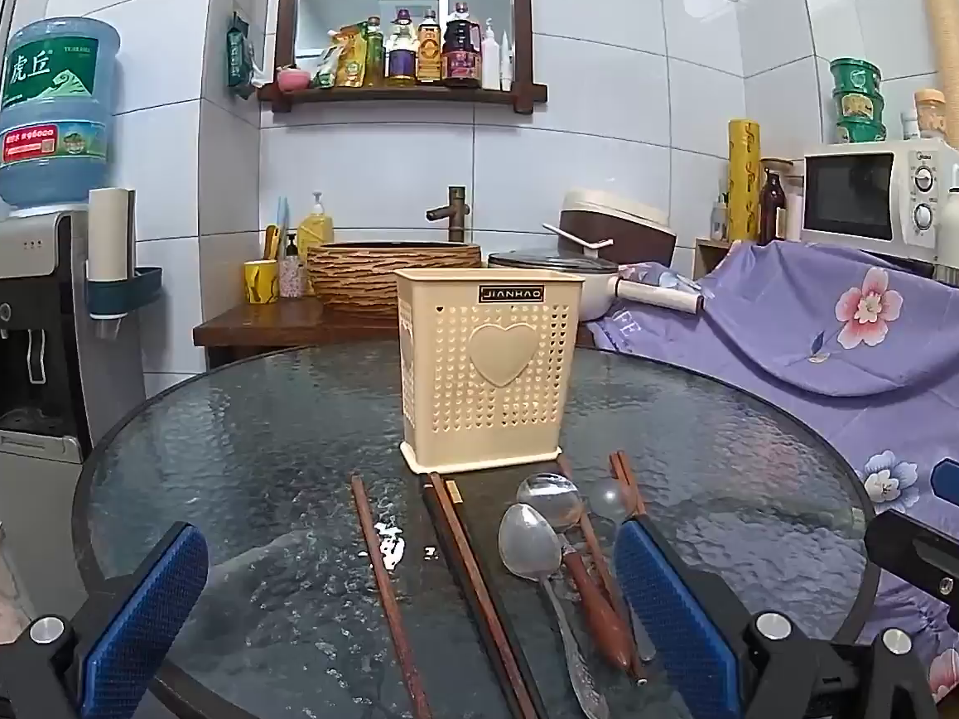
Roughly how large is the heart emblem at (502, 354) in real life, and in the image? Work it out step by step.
Actual size ~ 4.8 cm
Edge pixels: (502, 326), (504, 387)
Size in pixels = sqrt((504 - 502)**2 + (387 - 326)**2) = 61 px
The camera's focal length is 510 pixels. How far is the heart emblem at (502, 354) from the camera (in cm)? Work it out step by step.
Depth = focal length * actual size / size in pixels = 510 * 4.8 / 61 = 40.1 cm
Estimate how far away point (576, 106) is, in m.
1.245
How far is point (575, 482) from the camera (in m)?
0.390
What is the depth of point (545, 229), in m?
1.352
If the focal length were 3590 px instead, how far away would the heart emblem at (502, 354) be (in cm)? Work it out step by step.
Depth = focal length * actual size / size in pixels = 3590 * 4.8 / 61 = 282.5 cm
